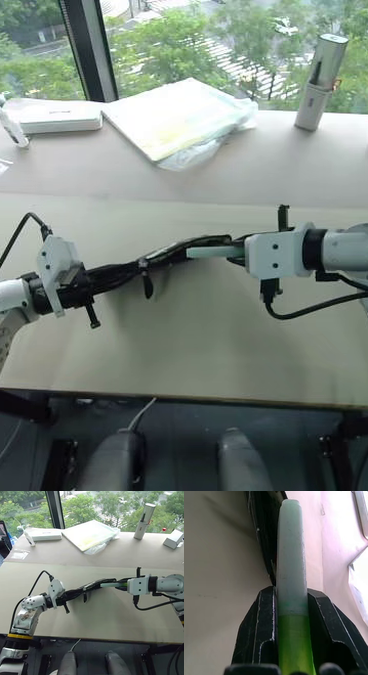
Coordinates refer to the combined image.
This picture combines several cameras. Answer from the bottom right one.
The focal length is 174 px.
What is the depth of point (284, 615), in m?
0.084
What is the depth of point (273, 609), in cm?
7.3
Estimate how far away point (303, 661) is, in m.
0.078
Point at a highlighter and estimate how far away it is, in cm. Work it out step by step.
Pixel: (290, 565)
Edges: (276, 591), (306, 588)
Span in the image = √((306 − 276)² + (591 − 588)²) = 30 px
True span ≈ 1.6 cm
Depth = focal length × true span / span in the image = 174 × 1.6 / 30 = 9.3 cm
